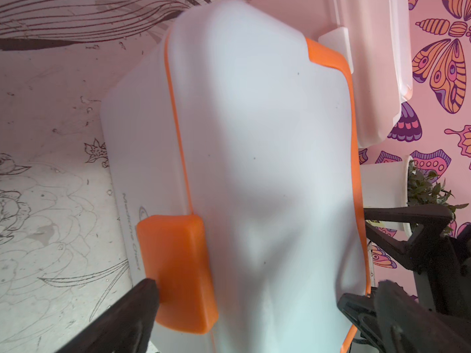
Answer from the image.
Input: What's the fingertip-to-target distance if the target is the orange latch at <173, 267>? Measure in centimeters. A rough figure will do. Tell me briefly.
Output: Close to 4cm.
